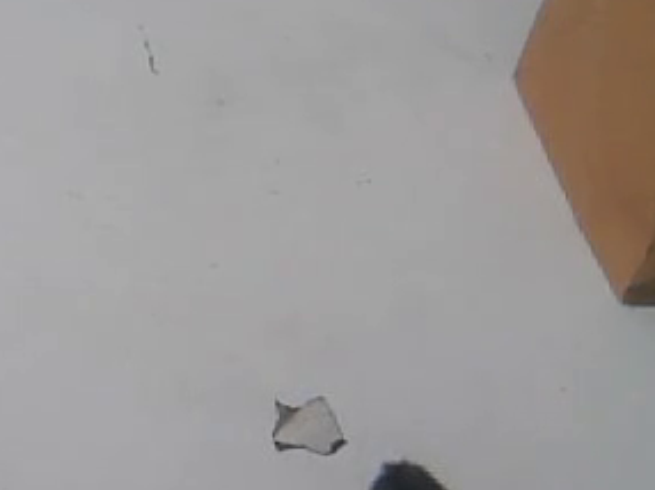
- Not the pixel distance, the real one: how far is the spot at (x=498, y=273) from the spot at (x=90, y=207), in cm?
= 15.0
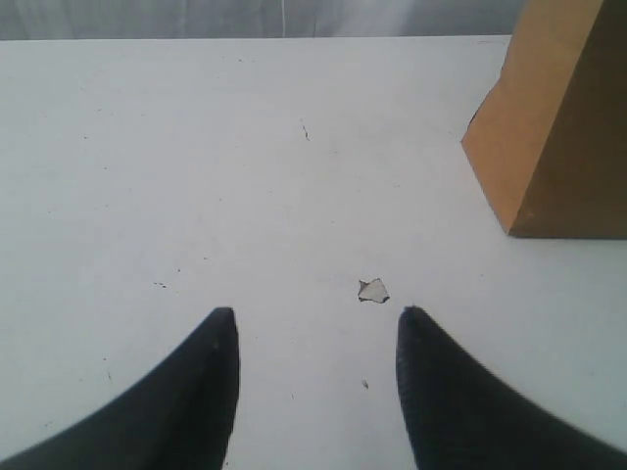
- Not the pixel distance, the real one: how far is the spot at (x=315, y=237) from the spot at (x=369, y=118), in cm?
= 20.7
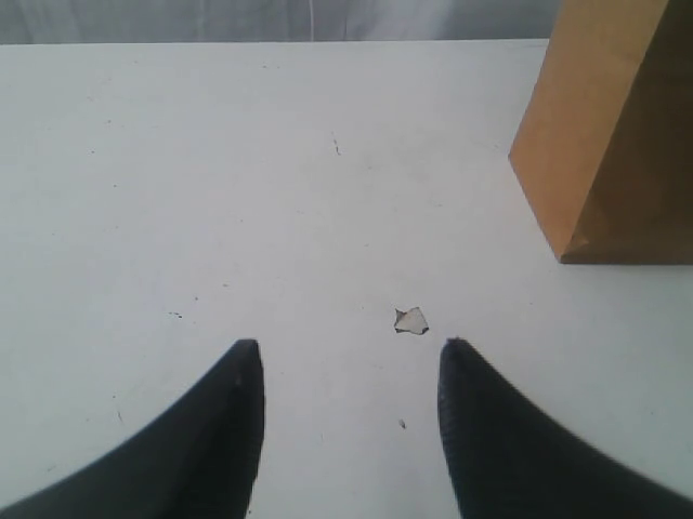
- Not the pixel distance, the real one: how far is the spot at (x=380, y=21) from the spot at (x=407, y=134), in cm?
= 27.2
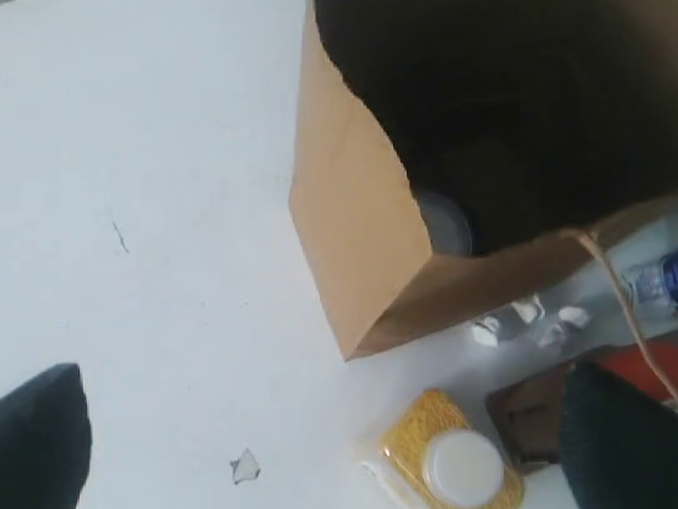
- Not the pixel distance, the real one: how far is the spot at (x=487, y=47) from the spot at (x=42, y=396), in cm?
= 40.6
